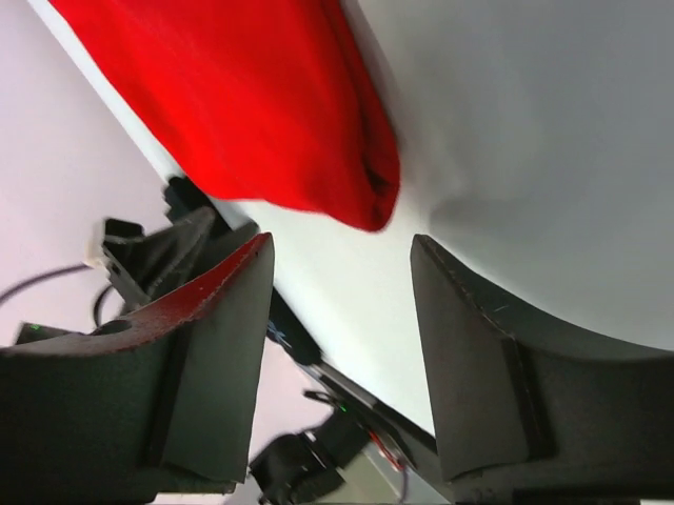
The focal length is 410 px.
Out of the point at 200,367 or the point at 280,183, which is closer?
the point at 200,367

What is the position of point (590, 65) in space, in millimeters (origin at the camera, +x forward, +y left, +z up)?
(92, -57, 44)

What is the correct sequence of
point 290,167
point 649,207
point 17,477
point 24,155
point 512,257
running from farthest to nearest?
1. point 24,155
2. point 290,167
3. point 512,257
4. point 649,207
5. point 17,477

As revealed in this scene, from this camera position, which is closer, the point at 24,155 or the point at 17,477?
the point at 17,477

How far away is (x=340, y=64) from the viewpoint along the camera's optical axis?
140 mm

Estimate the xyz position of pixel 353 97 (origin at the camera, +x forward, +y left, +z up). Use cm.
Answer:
(14.6, -0.4, 5.8)

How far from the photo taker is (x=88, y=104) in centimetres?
66.3

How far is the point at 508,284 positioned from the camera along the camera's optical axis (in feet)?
0.498

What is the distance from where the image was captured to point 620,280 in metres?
0.115

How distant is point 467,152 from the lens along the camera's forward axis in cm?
13.1

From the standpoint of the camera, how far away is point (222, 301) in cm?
10.1

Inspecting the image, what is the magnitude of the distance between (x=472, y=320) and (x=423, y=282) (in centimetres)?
4.8

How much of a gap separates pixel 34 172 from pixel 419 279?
2.355ft

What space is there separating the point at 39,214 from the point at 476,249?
70.9 cm

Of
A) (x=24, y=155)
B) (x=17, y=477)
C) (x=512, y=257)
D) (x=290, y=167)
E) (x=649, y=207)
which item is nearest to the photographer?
(x=17, y=477)

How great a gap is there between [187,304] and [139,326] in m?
0.018

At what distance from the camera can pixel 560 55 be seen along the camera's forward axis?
9.6cm

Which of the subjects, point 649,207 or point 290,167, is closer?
point 649,207

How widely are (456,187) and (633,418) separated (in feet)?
0.360

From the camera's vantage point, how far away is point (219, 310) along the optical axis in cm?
9.9

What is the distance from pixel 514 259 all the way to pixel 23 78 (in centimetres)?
77.7

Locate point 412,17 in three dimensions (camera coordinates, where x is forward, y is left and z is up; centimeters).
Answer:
(11.7, -2.0, 7.0)

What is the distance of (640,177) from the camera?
9.6cm
